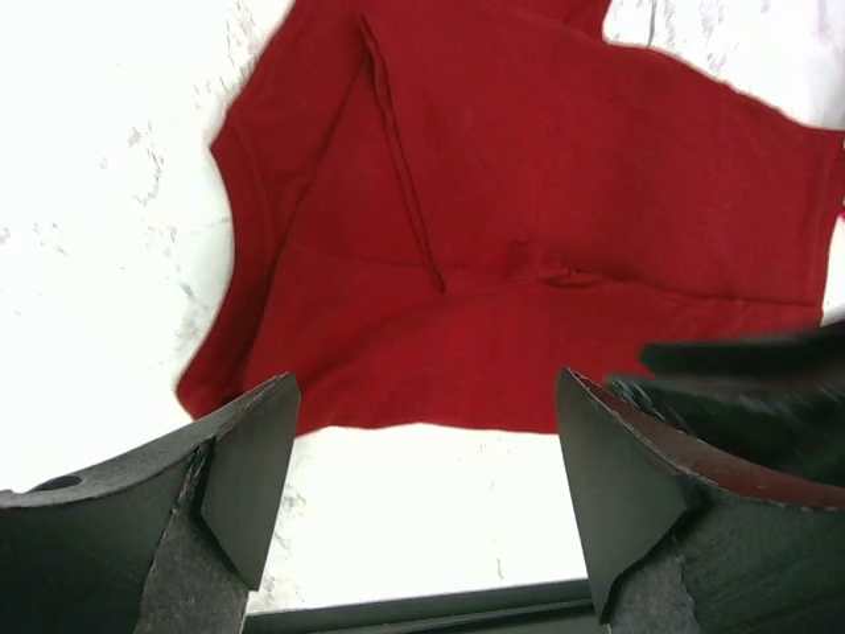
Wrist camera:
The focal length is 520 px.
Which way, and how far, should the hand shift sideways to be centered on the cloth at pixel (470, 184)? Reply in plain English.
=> The lateral offset of the cloth from the gripper fingertips is 0.031 metres right.
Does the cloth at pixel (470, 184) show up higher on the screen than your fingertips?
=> Yes.
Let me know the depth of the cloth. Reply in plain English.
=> In this image, the depth of the cloth is roughly 0.370 metres.
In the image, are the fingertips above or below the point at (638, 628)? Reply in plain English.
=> The fingertips appear above the point at (638, 628) in the image.
